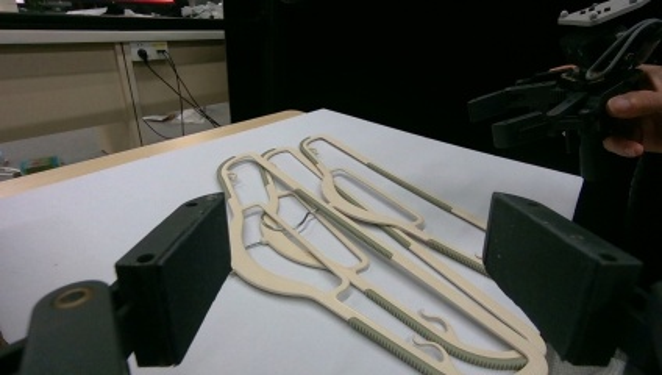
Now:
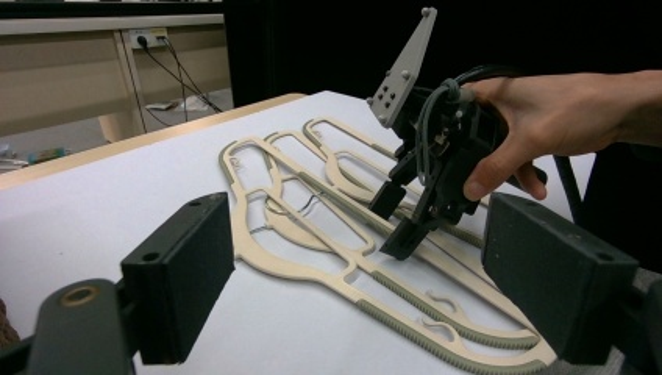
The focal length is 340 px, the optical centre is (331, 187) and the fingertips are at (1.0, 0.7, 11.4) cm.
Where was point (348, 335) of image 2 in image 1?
[340, 353]
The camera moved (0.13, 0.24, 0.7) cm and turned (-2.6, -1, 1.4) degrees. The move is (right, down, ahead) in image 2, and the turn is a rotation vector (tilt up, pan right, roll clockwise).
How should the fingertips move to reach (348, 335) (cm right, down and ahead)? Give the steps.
Match in image 1: (340, 353)
Lens distortion: small
Without the rotation = (340, 353) rotated by (2.6, 1, -1.4) degrees = (349, 334)
Shift in x = 349 - 348 = 1 px, too small to triangulate
Depth by eye ~ 22.7 cm
Right of the camera = (x - centre x) * depth / focal length = (348 - 331) * 22.7 / 340 = 1.1 cm
Down from the camera = (y - centre y) * depth / focal length = (335 - 187) * 22.7 / 340 = 9.9 cm
From the fingertips = (right, down, depth) - fingertips = (1.1, 9.9, 22.7) - (1.0, 0.7, 11.4) = (0.1, 9.2, 11.3) cm
Between the fingers? no
